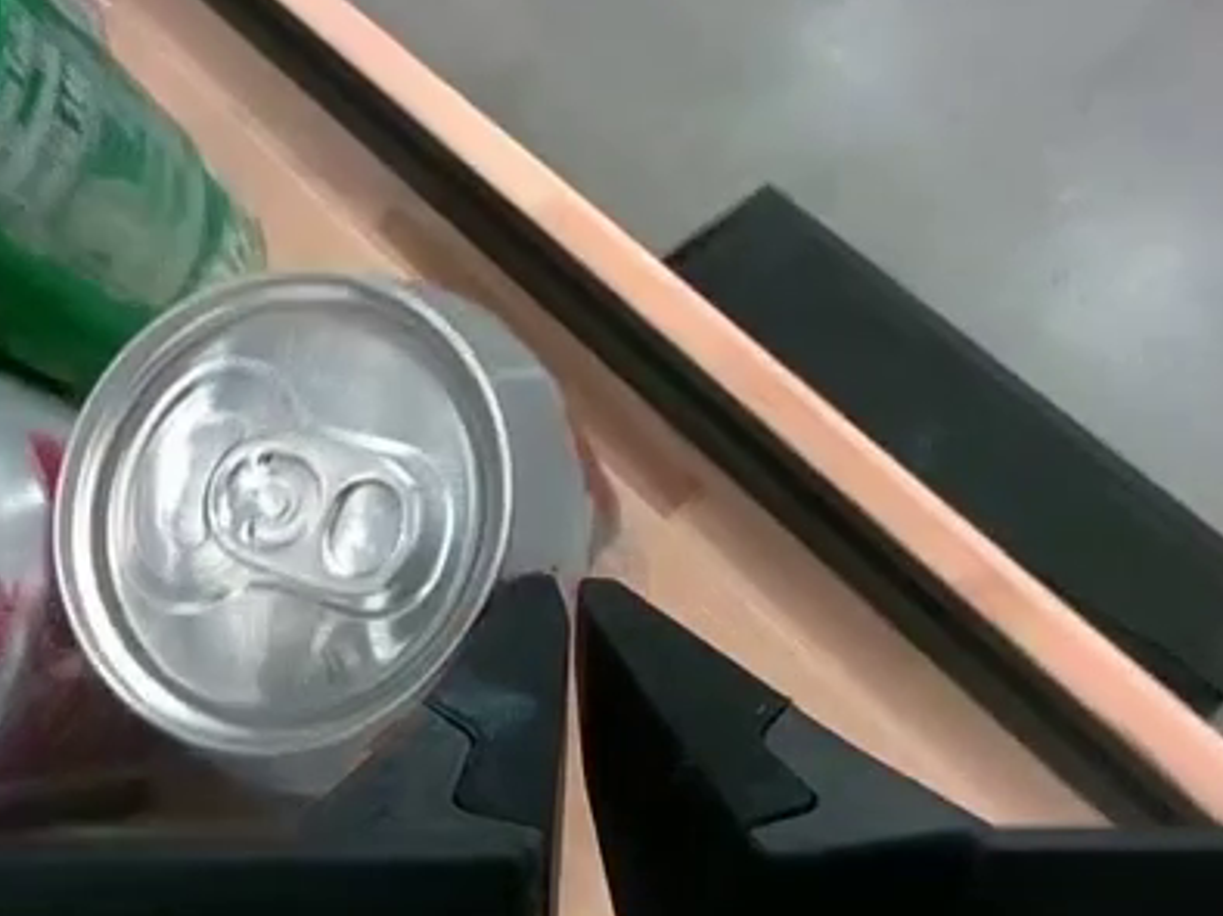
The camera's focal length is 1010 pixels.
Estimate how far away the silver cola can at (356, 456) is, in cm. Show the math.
Physical size ~ 6.1 cm
Opposite edges: (104, 674), (504, 330)
Apparent size = sqrt((504 - 104)**2 + (674 - 330)**2) = 528 px
Distance = focal length * physical size / apparent size = 1010 * 6.1 / 528 = 11.7 cm
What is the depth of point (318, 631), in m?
0.110
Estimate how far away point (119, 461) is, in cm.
12.0
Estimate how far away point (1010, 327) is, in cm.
118.4
